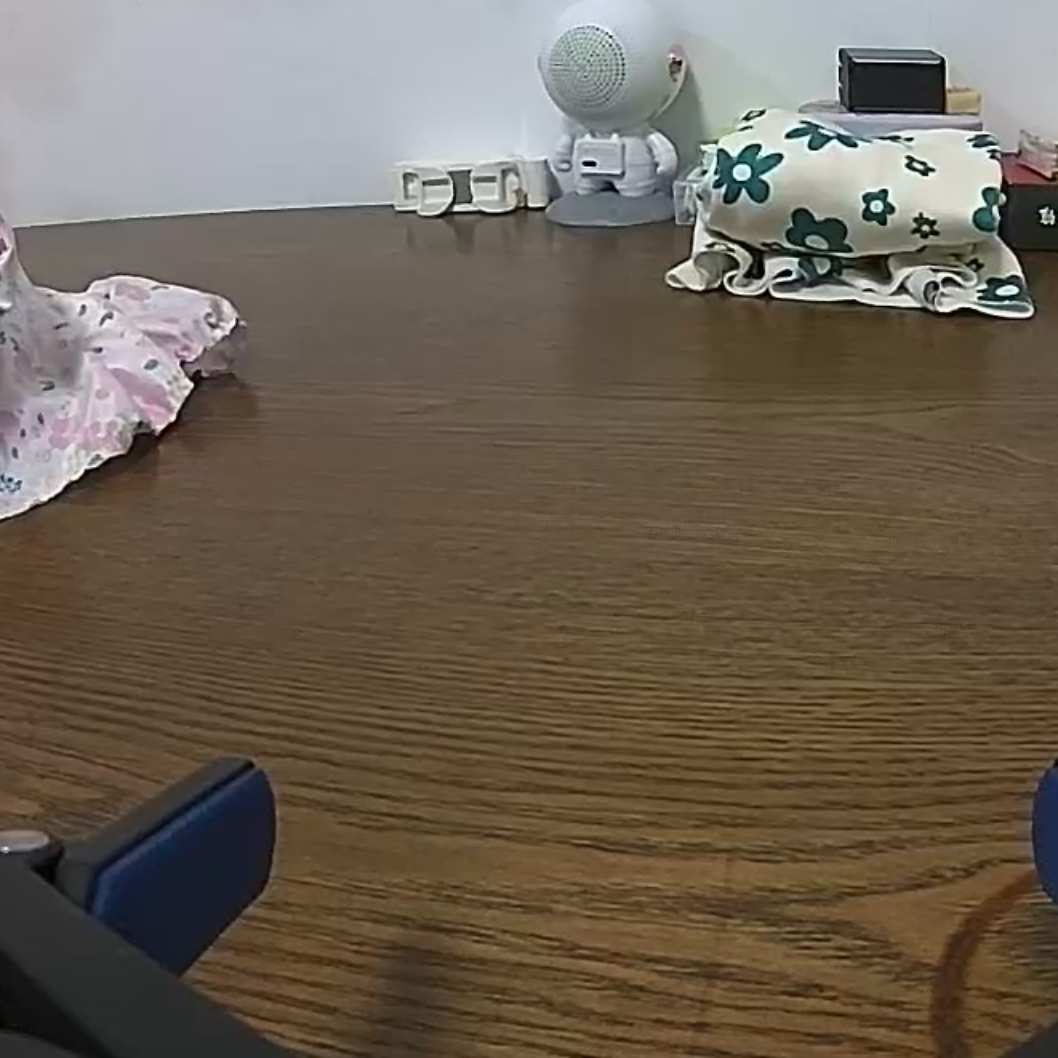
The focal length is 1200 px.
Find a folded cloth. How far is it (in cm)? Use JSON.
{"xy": [860, 208], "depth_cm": 49.3}
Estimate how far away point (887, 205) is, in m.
0.49
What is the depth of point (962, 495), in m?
0.34
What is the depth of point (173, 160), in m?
0.79
